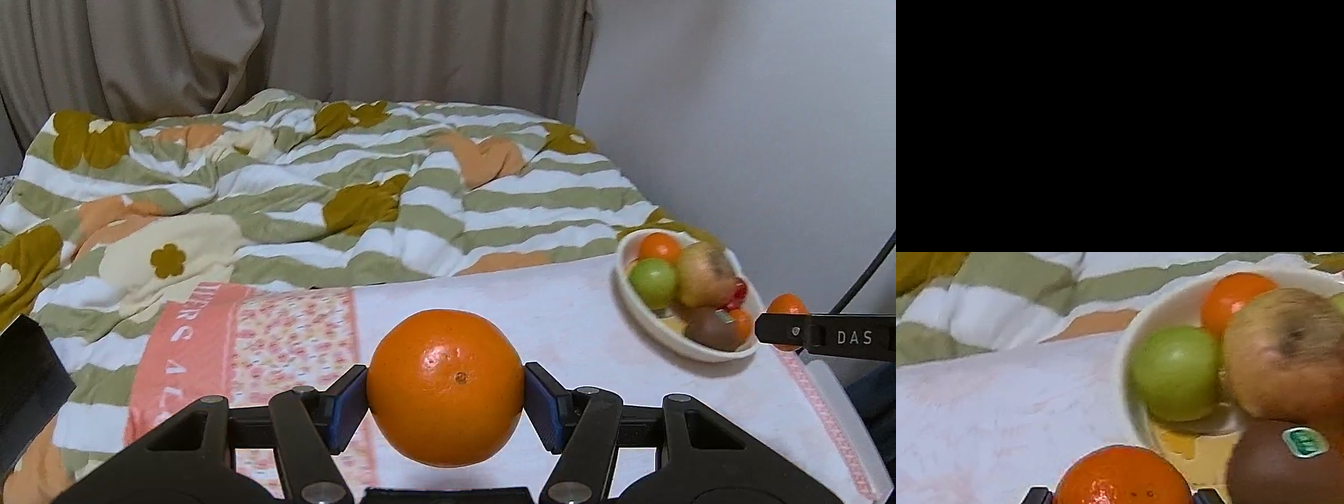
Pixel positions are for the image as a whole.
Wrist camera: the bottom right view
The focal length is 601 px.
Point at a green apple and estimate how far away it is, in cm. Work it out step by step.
Location: (1179, 373)
Edges: (1172, 326), (1176, 423)
Size in pixels = sqrt((1176 - 1172)**2 + (423 - 326)**2) = 97 px
Actual size ~ 5.3 cm
Depth = focal length * actual size / size in pixels = 601 * 5.3 / 97 = 32.8 cm
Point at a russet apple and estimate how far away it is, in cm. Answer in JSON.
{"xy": [1295, 353], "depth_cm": 28.0}
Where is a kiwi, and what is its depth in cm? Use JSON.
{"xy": [1287, 473], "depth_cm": 27.0}
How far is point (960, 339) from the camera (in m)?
0.643
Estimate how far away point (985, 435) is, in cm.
35.2
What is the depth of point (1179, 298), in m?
0.380
